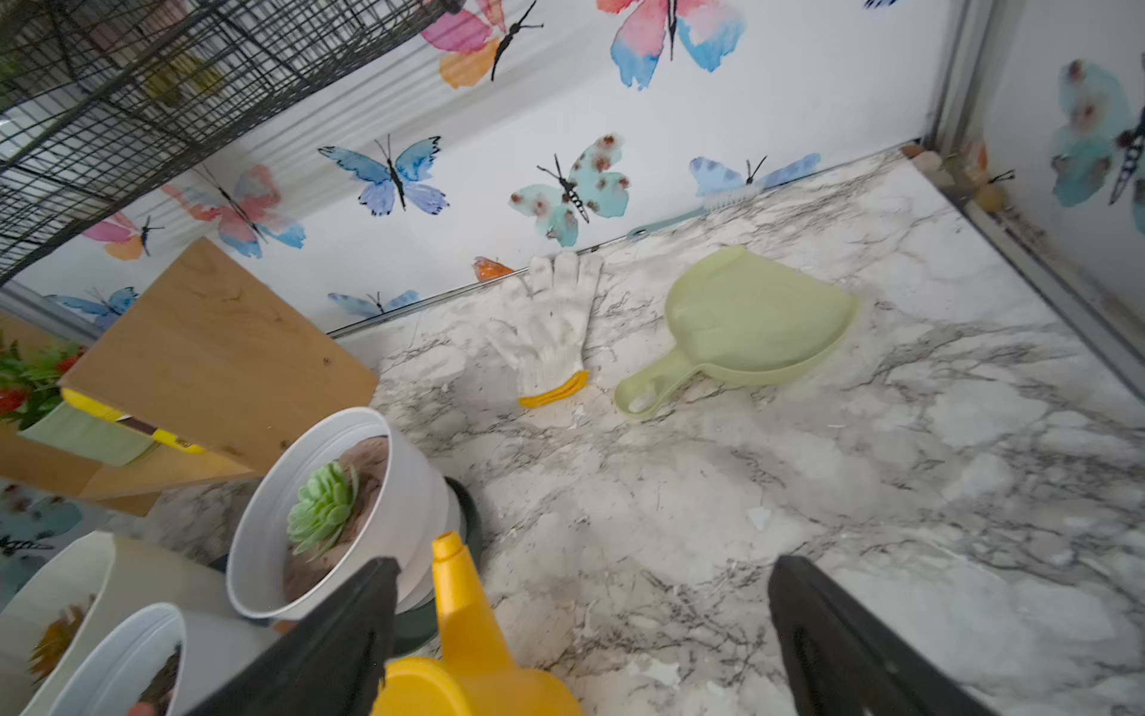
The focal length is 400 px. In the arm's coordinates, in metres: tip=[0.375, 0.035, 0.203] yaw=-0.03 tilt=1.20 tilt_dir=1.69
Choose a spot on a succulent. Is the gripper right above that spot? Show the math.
Succulent: pixel (319, 515)
Going straight down, the gripper lands at: (708, 672)
Gap right in the picture ≈ -0.214 m
Gap up in the picture ≈ 0.071 m
Picture right, in the arm's axes = (cos(yaw), sin(yaw)) = (cos(-0.03), sin(-0.03)) = (1.000, -0.030)
Picture up, in the arm's axes = (-sin(yaw), cos(yaw)) = (0.030, 1.000)
Move = gap right · picture right + gap up · picture up = -0.214 · (1.000, -0.030) + 0.071 · (0.030, 1.000) = (-0.212, 0.077) m
Target = tip + move = (0.375, 0.035) + (-0.212, 0.077) = (0.163, 0.112) m
Length of the move = √((-0.212)² + 0.077²) = 0.226 m
Lined up (within 0.02 m)? 0.226 ≥ 0.02, so no
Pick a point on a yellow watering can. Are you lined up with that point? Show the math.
Yellow watering can: pixel (467, 684)
Going straight down, the gripper lands at: (708, 672)
Gap right in the picture ≈ -0.089 m
Gap up in the picture ≈ -0.011 m
Picture right, in the arm's axes = (cos(yaw), sin(yaw)) = (cos(-0.03), sin(-0.03)) = (1.000, -0.030)
Picture up, in the arm's axes = (-sin(yaw), cos(yaw)) = (0.030, 1.000)
Move = gap right · picture right + gap up · picture up = -0.089 · (1.000, -0.030) + (-0.011) · (0.030, 1.000) = (-0.089, -0.008) m
Target = tip + move = (0.375, 0.035) + (-0.089, -0.008) = (0.286, 0.027) m
Length of the move = √((-0.089)² + (-0.008)²) = 0.089 m
Lined up (within 0.02 m)? 0.089 ≥ 0.02, so no
